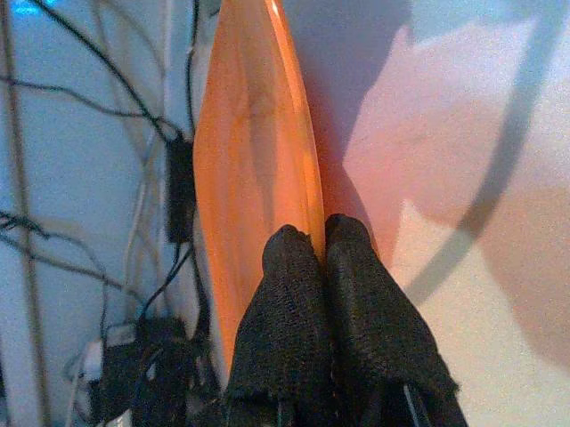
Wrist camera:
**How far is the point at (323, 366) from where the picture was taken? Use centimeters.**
about 6.0 cm

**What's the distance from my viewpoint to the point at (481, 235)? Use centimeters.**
about 9.2 cm

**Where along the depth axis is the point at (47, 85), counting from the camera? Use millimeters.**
about 388 mm

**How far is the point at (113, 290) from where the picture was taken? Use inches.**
about 20.5 in

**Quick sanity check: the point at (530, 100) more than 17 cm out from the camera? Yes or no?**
no

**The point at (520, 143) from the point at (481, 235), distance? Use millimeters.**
about 24 mm

